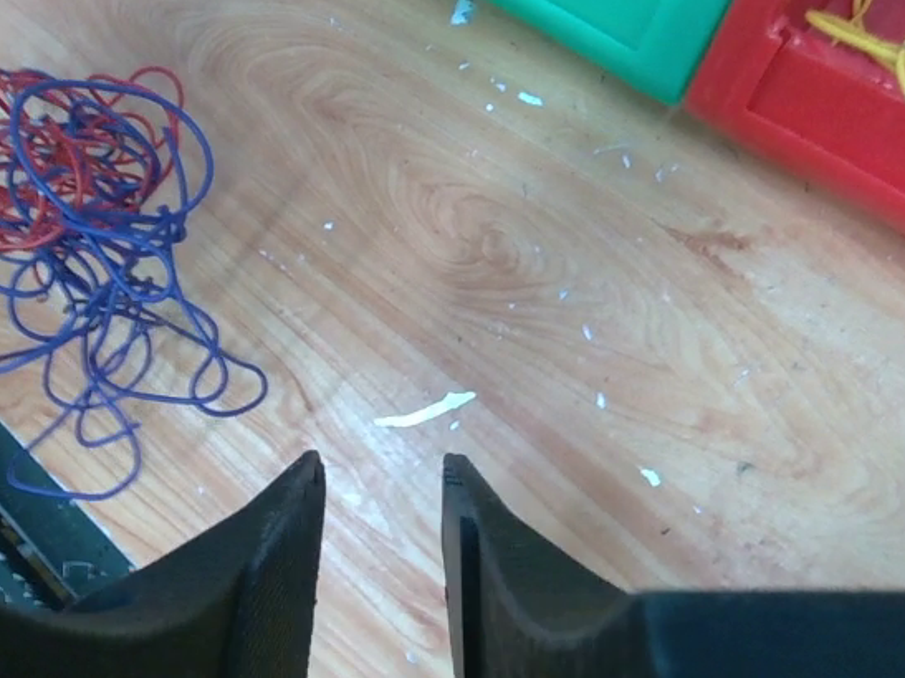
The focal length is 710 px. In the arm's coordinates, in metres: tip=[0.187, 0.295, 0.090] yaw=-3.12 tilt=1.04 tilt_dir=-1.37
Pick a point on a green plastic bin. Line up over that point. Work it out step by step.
Green plastic bin: at (641, 28)
Spot straight below the gripper: (469, 476)
Error right in the image ≈ 0.057 m
Error up in the image ≈ 0.116 m
Image right, in the arm's axes = (cos(yaw), sin(yaw)) = (cos(-3.12), sin(-3.12)) = (-1.000, -0.022)
Image up, in the arm's axes = (-sin(yaw), cos(yaw)) = (0.022, -1.000)
Move = error right × image right + error up × image up = 0.057 × (-1.000, -0.022) + 0.116 × (0.022, -1.000) = (-0.054, -0.117) m
New position = tip + move = (0.187, 0.295) + (-0.054, -0.117) = (0.133, 0.178) m
Length of the move = √((-0.054)² + (-0.117)²) = 0.129 m
Already lined up (within 0.02 m)? 0.129 ≥ 0.02, so no
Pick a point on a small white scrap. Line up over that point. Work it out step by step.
Small white scrap: at (457, 399)
Spot straight below the gripper: (469, 476)
Error right in the image ≈ -0.003 m
Error up in the image ≈ 0.025 m
Image right, in the arm's axes = (cos(yaw), sin(yaw)) = (cos(-3.12), sin(-3.12)) = (-1.000, -0.022)
Image up, in the arm's axes = (-sin(yaw), cos(yaw)) = (0.022, -1.000)
Move = error right × image right + error up × image up = -0.003 × (-1.000, -0.022) + 0.025 × (0.022, -1.000) = (0.004, -0.025) m
New position = tip + move = (0.187, 0.295) + (0.004, -0.025) = (0.191, 0.270) m
Length of the move = √(0.004² + (-0.025)²) = 0.025 m
Already lined up (within 0.02 m)? 0.025 ≥ 0.02, so no
